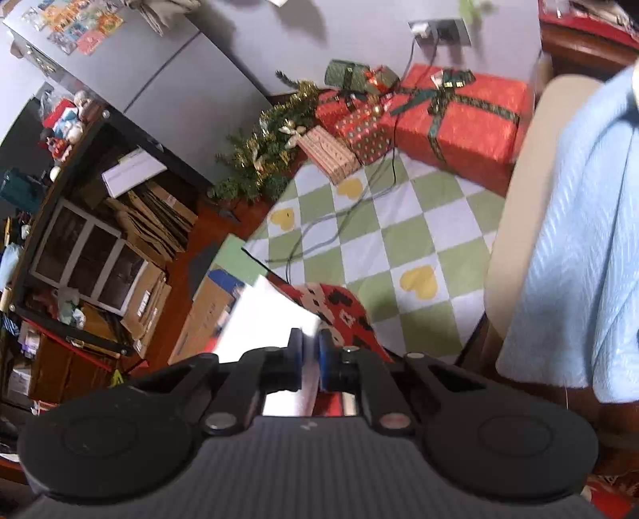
Q1. From this vantage point, how far off is the surface at (110, 366)?
A1. 1.27m

Q2. How far does the camera sit from the surface at (525, 296)?
A2. 0.15m

Q3. camera to the surface at (308, 136) distance pls
A3. 1.03m

